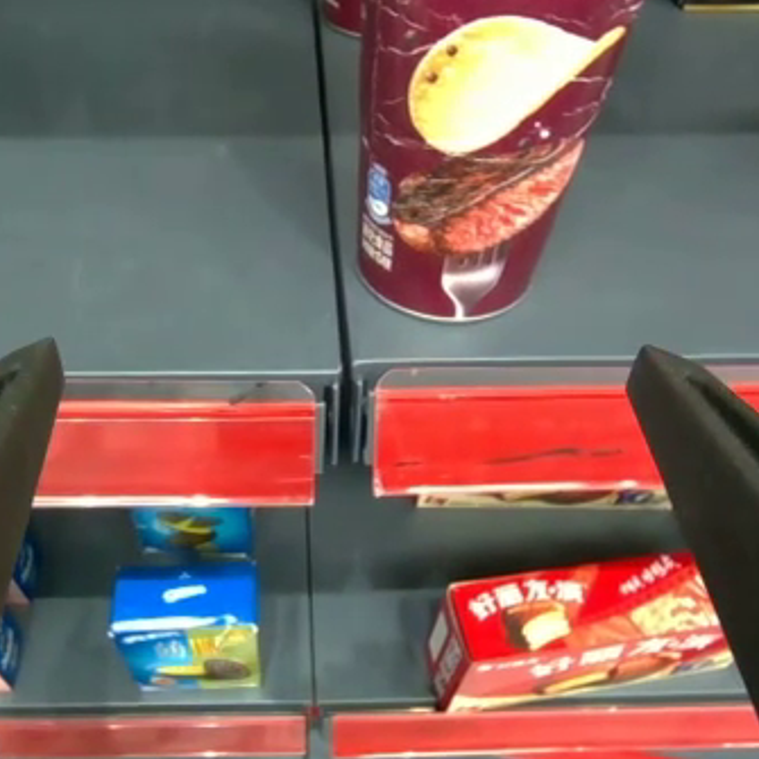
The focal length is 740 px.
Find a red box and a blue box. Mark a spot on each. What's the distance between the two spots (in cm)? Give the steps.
Red box: pixel (576, 628), depth ≈ 47.3 cm
Blue box: pixel (182, 608), depth ≈ 45.5 cm
Offset across the image ≈ 25.1 cm
Depth offset = 47.3 - 45.5 = 1.8 cm
Distance = sqrt(offset across the image^2 + depth offset^2) = sqrt(25.1^2 + 1.8^2) = 25.2 cm
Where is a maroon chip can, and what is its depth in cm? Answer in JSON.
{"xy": [490, 53], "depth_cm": 18.3}
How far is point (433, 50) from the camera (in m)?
0.185
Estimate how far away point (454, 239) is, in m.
0.224
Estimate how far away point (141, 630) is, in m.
0.453
